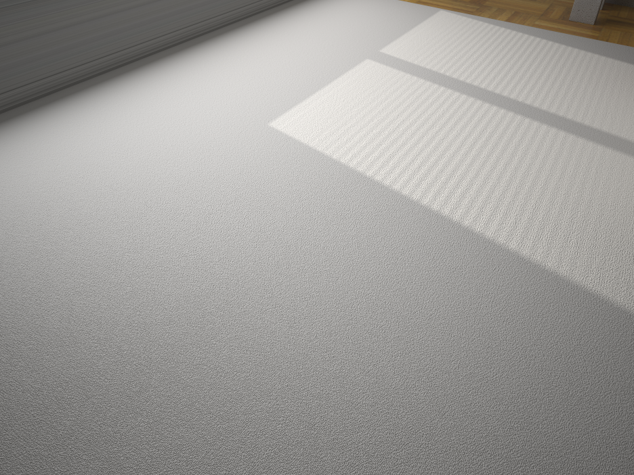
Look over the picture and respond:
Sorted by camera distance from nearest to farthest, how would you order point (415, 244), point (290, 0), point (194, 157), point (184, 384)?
point (184, 384) → point (415, 244) → point (194, 157) → point (290, 0)

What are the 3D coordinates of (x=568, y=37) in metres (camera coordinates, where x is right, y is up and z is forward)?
(1.94, 1.54, 4.54)

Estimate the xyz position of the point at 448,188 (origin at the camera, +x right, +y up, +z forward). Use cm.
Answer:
(56, 21, 256)

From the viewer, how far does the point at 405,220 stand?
2341 mm

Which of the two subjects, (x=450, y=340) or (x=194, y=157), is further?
(x=194, y=157)

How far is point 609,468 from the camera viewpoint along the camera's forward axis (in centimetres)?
154

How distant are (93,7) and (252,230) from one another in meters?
1.73

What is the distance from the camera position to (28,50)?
2.80m

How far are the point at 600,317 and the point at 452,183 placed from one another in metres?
0.85

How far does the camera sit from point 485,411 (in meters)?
1.65

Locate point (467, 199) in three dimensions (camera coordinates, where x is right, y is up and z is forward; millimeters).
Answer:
(627, 157, 2500)

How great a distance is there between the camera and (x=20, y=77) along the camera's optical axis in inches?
111

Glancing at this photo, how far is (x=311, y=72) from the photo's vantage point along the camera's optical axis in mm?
3546

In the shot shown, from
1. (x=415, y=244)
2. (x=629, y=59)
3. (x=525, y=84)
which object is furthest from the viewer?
(x=629, y=59)

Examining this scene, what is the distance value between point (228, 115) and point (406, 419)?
188cm

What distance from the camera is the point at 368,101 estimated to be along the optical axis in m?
3.25

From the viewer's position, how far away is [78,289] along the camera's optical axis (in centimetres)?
189

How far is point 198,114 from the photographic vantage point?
2.96 metres

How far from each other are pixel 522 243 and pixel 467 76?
1.76 metres

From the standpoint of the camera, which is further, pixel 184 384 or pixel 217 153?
pixel 217 153

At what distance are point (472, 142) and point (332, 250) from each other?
1177 millimetres

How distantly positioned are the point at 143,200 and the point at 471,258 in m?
1.26

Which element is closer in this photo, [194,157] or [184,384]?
[184,384]
